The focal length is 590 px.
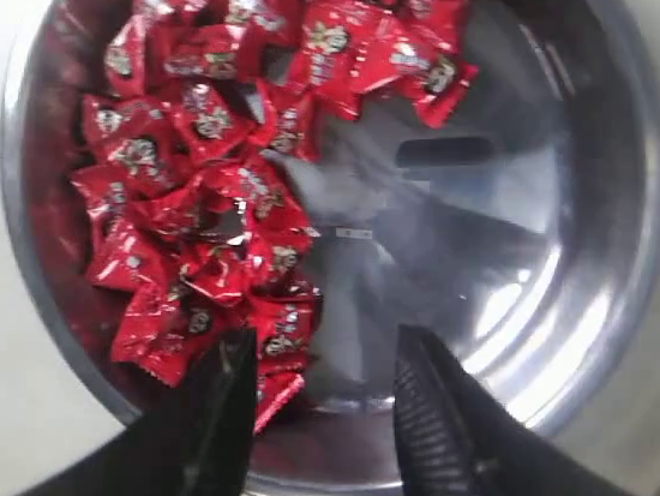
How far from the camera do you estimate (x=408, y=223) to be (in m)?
0.231

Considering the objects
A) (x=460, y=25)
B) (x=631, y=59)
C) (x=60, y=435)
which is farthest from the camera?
(x=60, y=435)

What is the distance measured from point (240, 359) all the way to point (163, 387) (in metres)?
0.154

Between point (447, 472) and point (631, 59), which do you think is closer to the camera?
point (447, 472)

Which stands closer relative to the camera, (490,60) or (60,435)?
(490,60)

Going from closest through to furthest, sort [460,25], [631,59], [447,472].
[447,472] → [631,59] → [460,25]

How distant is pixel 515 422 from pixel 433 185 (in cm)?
15.2

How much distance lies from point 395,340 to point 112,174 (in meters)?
0.131

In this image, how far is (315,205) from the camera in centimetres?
23.7

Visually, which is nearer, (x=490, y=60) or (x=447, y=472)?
(x=447, y=472)

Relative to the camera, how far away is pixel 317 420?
241 mm

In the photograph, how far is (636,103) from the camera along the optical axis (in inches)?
6.98

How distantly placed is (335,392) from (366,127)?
4.22 inches

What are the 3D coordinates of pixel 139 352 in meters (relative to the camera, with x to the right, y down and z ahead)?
(-0.071, 0.039, 0.227)

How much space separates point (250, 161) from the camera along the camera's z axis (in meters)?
0.223

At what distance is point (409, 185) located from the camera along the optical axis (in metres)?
0.228

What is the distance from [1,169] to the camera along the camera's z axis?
0.741 ft

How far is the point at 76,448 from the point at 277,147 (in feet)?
0.558

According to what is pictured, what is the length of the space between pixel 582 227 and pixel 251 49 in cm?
13.5

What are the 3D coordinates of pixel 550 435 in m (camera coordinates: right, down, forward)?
(0.071, 0.060, 0.195)

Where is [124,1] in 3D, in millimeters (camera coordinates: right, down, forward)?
(-81, -97, 230)

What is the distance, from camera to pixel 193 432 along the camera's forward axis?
0.079 meters

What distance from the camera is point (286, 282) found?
0.767ft
